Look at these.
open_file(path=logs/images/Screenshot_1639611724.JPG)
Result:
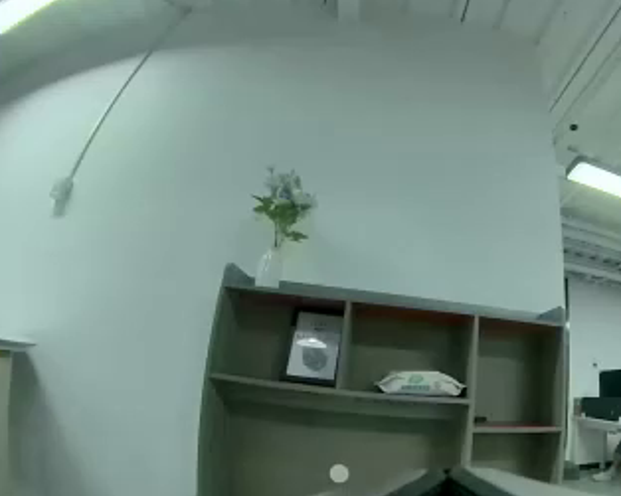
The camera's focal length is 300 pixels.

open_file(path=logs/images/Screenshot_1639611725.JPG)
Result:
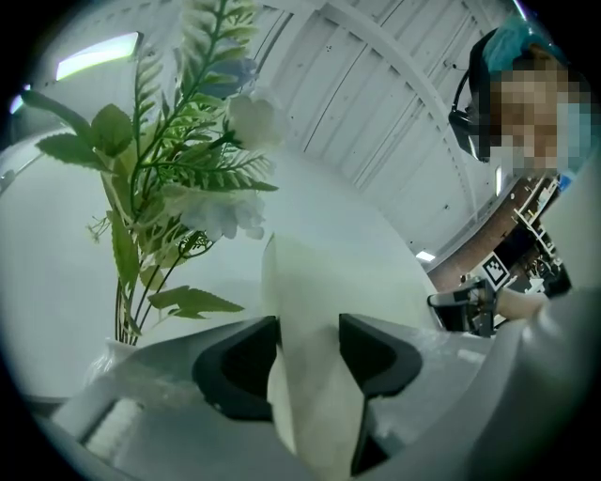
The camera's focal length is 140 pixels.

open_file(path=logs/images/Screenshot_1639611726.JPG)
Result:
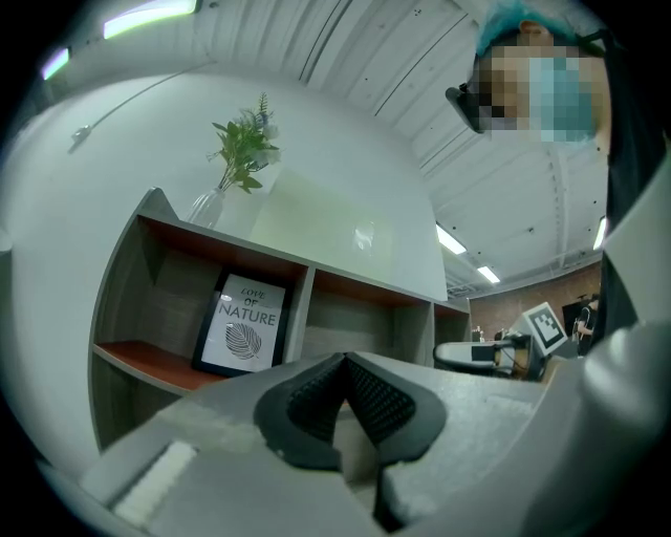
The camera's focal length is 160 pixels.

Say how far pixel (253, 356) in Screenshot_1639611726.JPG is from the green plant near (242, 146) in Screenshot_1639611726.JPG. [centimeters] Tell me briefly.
39.9 centimetres or so.
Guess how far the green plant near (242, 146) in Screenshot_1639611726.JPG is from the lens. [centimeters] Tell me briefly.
It's roughly 23.1 centimetres from the lens.
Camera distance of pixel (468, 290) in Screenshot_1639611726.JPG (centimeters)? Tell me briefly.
I'd say 398.6 centimetres.
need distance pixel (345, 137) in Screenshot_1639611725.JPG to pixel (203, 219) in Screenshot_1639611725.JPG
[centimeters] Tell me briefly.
My estimate is 161.7 centimetres.
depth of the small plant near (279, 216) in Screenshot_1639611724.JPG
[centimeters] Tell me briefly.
The small plant near (279, 216) in Screenshot_1639611724.JPG sits about 82.0 centimetres away.
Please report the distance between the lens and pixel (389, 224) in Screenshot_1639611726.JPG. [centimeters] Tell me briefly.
Looks like 58.3 centimetres.
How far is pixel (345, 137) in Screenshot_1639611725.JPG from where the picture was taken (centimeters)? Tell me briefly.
That's 119.9 centimetres.
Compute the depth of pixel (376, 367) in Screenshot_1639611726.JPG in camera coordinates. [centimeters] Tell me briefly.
The camera is 8.0 centimetres from pixel (376, 367) in Screenshot_1639611726.JPG.
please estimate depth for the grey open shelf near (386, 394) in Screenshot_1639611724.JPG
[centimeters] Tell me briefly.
It's roughly 59.0 centimetres from the lens.
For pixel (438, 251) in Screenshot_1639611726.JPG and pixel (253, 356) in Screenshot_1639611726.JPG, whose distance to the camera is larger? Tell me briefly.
It's pixel (438, 251) in Screenshot_1639611726.JPG.
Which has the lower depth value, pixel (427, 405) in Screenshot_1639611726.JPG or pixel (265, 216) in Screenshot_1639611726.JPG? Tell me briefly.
Pixel (427, 405) in Screenshot_1639611726.JPG.
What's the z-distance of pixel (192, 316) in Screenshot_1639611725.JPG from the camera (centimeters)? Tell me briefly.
Looks like 8.6 centimetres.
